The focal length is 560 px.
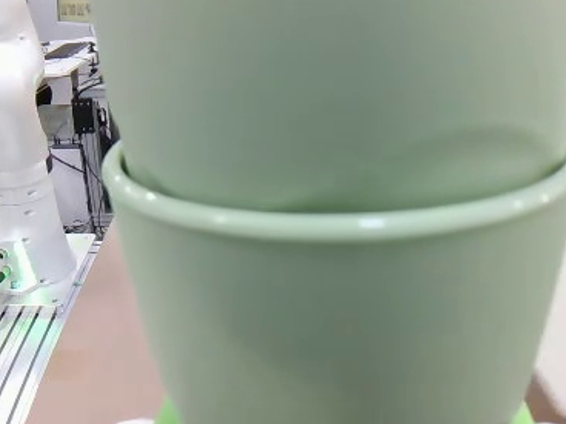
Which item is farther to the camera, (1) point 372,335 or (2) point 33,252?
(2) point 33,252

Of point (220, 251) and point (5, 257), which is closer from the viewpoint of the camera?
point (220, 251)

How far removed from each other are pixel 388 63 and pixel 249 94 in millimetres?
14

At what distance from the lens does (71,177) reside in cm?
250.1

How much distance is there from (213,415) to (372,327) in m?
0.032

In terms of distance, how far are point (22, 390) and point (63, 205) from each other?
80.98 inches

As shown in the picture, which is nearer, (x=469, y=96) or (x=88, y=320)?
(x=469, y=96)

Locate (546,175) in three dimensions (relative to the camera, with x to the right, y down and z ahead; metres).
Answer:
(0.034, -0.005, 0.064)

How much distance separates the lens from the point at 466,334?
0.214 ft

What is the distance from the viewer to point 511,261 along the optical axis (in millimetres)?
62

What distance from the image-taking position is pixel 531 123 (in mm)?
59

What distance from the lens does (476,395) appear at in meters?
0.072

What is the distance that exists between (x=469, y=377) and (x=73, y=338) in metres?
0.545

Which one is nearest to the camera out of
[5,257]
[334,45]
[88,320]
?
[334,45]

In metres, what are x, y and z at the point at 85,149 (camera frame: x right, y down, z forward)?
(-0.911, -0.283, 2.404)

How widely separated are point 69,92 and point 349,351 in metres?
2.714

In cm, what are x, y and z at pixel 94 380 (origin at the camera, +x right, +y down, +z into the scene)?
(-18.0, 16.0, 48.6)

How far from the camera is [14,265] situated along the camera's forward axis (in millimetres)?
817

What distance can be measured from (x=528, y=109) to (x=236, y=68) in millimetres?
33

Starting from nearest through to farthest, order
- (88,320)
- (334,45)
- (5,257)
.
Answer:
(334,45) < (88,320) < (5,257)

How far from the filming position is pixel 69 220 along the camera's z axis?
257.5cm

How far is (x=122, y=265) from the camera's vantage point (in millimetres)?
677

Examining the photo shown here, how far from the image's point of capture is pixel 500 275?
6.3 cm
